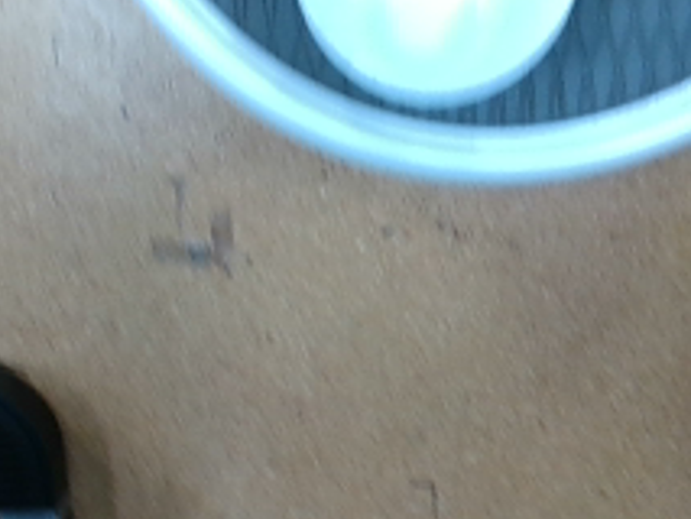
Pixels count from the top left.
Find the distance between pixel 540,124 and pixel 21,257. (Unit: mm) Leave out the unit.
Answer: 313
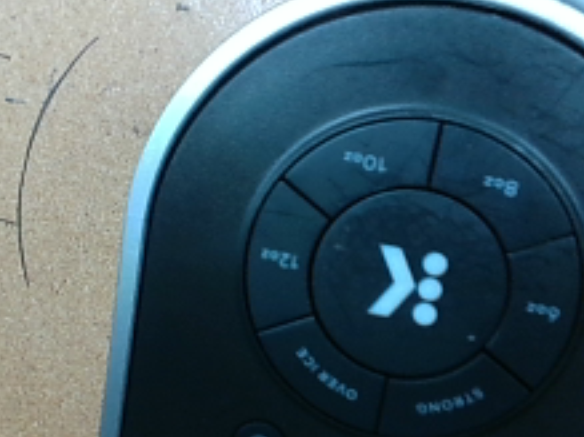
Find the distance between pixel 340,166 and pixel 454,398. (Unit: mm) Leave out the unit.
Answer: 53
